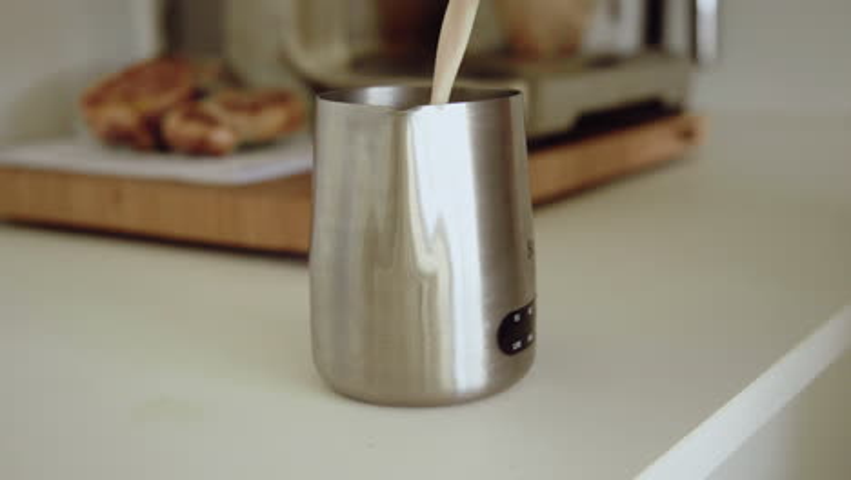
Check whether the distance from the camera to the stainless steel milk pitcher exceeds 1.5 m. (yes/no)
no
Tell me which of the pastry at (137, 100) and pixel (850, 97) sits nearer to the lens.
the pastry at (137, 100)
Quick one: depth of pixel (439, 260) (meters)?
0.671 m
